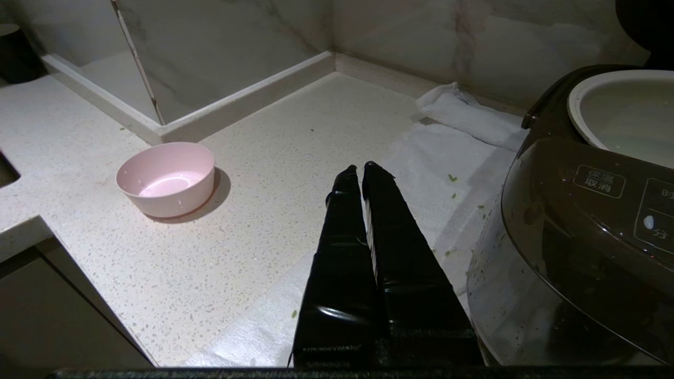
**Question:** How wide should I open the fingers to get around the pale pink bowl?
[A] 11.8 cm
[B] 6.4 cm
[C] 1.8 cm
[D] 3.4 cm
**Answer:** A

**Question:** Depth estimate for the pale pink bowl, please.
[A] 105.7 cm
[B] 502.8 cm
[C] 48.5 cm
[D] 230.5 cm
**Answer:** C

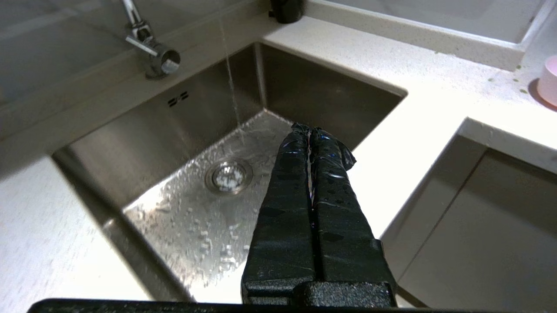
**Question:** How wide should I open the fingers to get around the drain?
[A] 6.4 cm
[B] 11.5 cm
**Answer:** B

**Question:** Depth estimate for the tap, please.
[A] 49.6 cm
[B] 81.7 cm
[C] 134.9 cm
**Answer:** A

